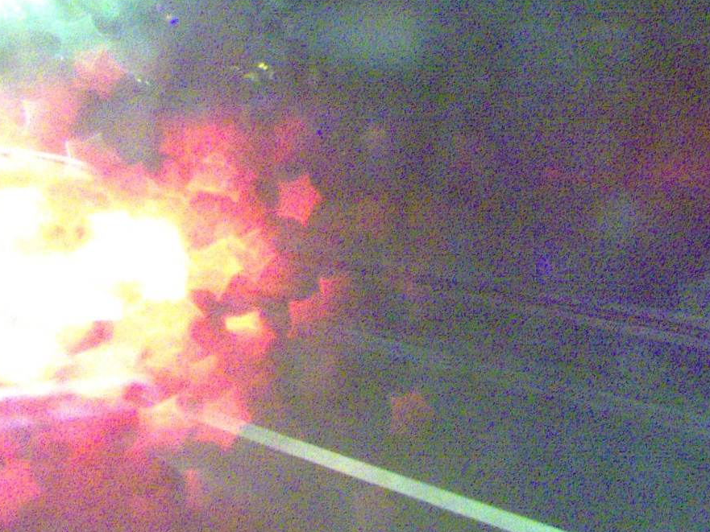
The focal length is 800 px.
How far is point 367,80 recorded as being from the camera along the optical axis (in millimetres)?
21131

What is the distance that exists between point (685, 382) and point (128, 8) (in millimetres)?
9745

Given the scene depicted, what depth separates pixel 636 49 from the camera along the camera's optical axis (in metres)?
8.15

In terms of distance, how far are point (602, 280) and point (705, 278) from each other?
7.15 ft

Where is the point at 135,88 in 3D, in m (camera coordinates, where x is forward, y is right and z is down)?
(13.08, -3.53, -2.78)

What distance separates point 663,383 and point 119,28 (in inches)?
375

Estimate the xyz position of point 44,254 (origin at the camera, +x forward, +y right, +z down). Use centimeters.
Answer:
(319, -119, -5)

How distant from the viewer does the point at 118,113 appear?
36639mm

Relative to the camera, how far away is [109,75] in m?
12.7

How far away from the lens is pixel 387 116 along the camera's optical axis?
21.0 m

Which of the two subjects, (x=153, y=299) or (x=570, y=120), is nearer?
(x=153, y=299)

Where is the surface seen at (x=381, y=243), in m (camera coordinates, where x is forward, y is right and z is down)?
(20.34, 0.70, -0.55)

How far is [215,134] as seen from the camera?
114 ft

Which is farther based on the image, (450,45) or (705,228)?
(450,45)

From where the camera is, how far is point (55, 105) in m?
33.5

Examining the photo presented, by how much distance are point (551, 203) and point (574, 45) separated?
560 cm

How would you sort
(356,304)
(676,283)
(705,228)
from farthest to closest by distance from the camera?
(676,283) → (705,228) → (356,304)

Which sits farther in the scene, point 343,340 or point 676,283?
point 676,283

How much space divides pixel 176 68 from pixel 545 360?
8.33m

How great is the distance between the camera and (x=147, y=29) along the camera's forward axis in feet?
42.4

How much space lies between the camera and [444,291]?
8.95 metres

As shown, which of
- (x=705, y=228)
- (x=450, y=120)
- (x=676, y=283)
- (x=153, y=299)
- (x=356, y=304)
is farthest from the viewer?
(x=450, y=120)

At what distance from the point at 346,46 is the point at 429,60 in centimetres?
255
